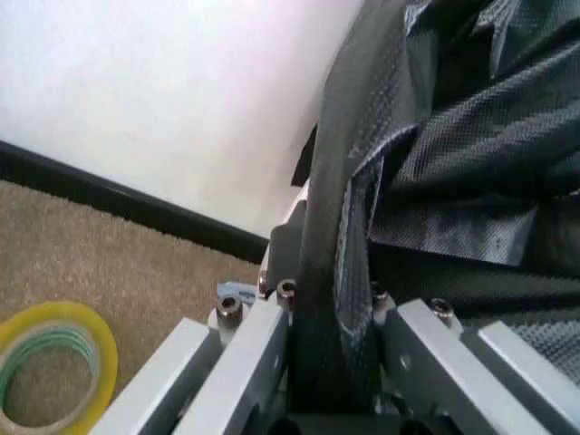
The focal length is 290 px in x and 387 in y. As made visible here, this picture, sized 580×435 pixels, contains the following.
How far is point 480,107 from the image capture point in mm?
137

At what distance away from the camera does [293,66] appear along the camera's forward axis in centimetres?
33.5

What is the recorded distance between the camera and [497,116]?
13.6cm

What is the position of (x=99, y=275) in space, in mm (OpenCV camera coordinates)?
(-258, 58, 399)

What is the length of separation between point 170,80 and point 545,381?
35.6 cm

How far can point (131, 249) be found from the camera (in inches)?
17.28

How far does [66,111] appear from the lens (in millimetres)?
341

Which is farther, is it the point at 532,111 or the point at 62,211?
the point at 62,211

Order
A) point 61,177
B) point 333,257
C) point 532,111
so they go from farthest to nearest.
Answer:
point 61,177
point 532,111
point 333,257

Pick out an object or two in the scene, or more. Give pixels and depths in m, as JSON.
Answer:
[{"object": "yellow tape roll", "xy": [54, 372], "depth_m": 0.328}]

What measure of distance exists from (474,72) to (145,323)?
0.422 m

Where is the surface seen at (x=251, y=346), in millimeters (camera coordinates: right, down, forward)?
(-9, 24, 74)

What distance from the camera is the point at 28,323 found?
0.304m

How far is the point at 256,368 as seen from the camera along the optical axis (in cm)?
6.9

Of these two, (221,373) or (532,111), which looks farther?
(532,111)

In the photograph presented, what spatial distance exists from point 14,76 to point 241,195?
10.89 inches

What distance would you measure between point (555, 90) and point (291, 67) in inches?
9.93

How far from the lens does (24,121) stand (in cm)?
34.5
